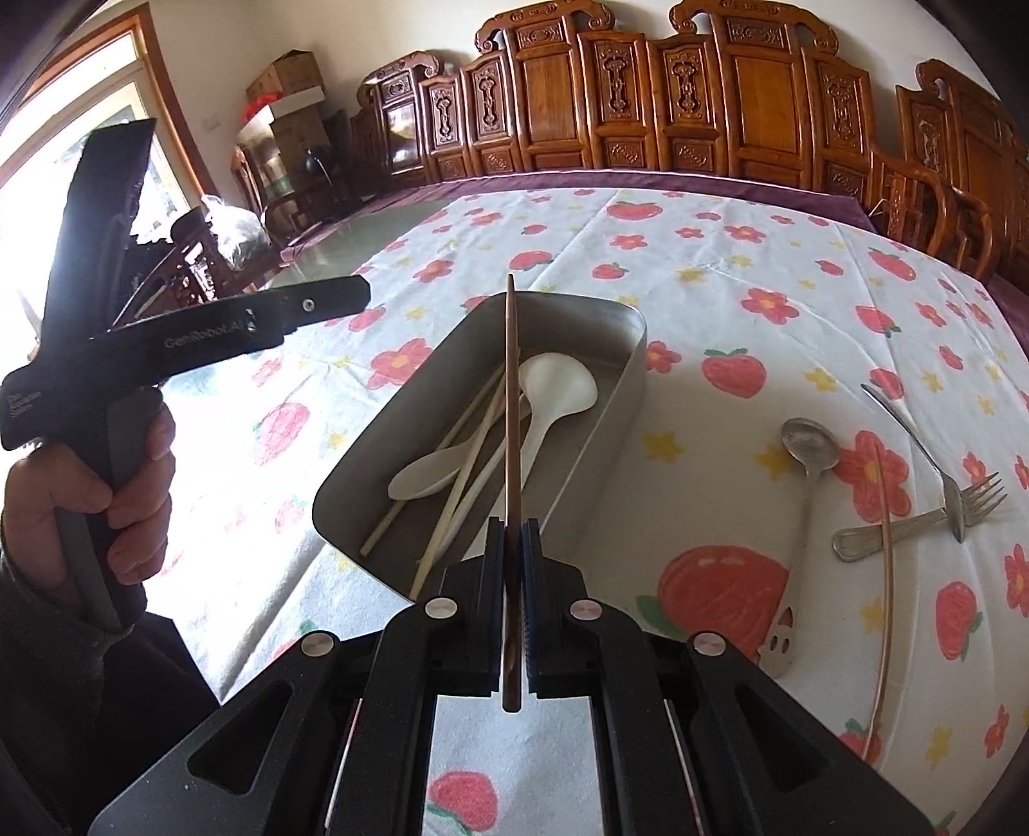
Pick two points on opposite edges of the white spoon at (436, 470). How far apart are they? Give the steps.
Actual span ≈ 5.4 cm
Opposite edges: (388, 495), (466, 455)
Span in the image = √((466 - 388)² + (495 - 455)²) = 88 px
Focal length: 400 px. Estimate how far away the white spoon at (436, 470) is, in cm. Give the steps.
Distance from the camera = focal length · actual span / span in the image = 400 · 5.4 / 88 = 24.5 cm
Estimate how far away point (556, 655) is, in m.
0.069
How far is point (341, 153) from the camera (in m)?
1.442
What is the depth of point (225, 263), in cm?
118.8
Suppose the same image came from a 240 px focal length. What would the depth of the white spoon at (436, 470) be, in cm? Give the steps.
Distance from the camera = focal length · actual span / span in the image = 240 · 5.4 / 88 = 14.7 cm
